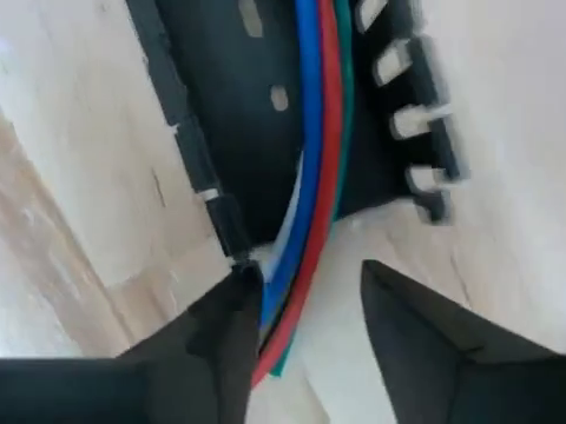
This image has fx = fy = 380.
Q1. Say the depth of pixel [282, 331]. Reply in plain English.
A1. Somewhere near 4.4 inches.

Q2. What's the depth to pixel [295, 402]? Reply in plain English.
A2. The depth is 5.0 inches.

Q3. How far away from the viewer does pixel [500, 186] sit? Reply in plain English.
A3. Roughly 4.6 inches.

